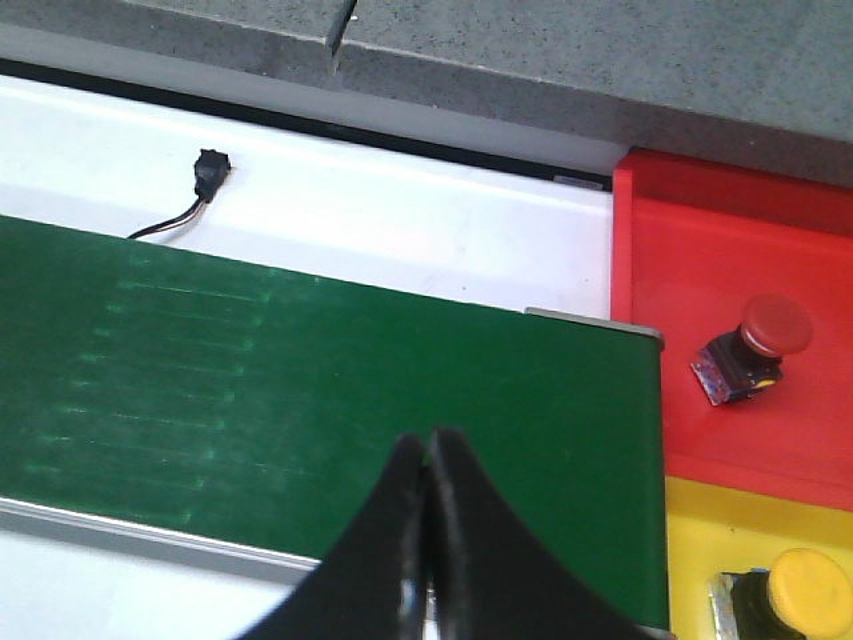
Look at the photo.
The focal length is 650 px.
[request] To get the yellow button @ (809, 590) closer to the gripper, should someone slide it left or right in the camera image? Return JSON.
[reply] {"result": "left"}
[request] If you ran np.flipud on the photo, which side would the yellow button @ (809, 590) appear on, left or right? Return JSON.
[reply] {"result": "right"}
